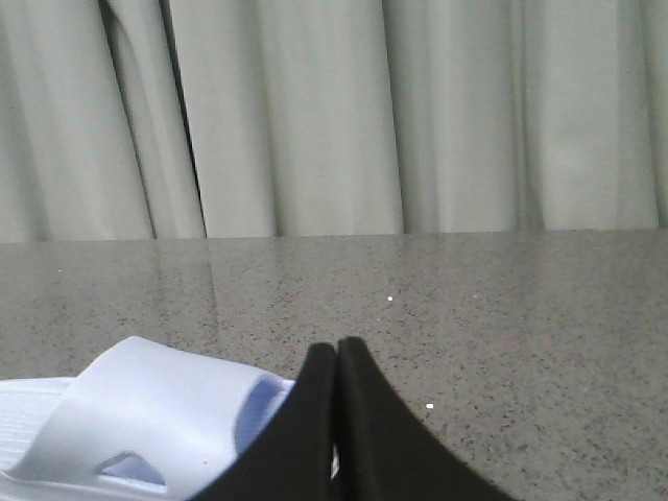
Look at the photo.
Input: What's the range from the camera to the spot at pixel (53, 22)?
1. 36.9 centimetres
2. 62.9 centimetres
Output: 2. 62.9 centimetres
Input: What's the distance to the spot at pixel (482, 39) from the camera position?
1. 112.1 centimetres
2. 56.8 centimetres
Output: 2. 56.8 centimetres
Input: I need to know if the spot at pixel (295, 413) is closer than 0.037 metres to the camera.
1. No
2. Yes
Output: 1. No
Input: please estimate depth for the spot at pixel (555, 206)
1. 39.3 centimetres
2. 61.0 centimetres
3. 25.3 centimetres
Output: 2. 61.0 centimetres
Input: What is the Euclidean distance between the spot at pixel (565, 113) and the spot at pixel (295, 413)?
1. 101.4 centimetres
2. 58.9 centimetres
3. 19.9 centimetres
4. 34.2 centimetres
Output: 2. 58.9 centimetres
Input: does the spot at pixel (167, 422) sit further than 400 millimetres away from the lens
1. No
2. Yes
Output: 1. No
